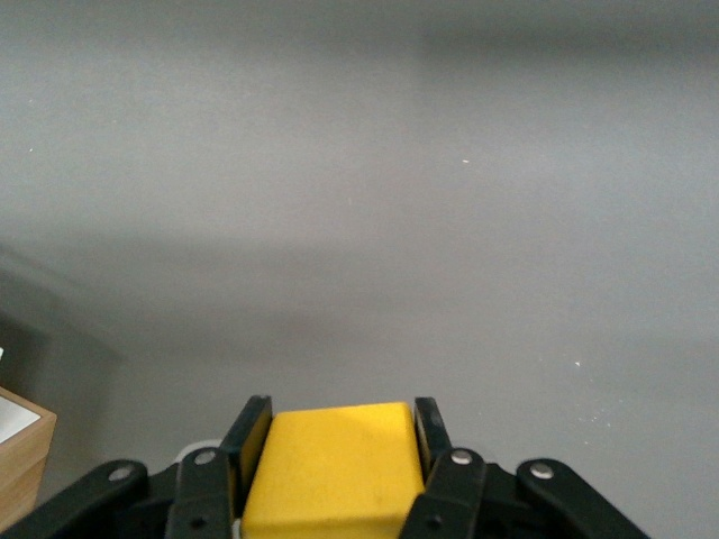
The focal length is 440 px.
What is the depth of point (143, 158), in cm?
49.9
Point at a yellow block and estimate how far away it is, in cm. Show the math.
Position in the image: (338, 476)
Edge pixels: (257, 471), (420, 471)
Size in the image = 420 − 257 = 163 px
Real size ≈ 4.6 cm
Depth = focal length × real size ÷ size in the image = 440 × 4.6 ÷ 163 = 12.4 cm
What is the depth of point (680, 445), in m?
0.484
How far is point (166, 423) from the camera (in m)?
0.587
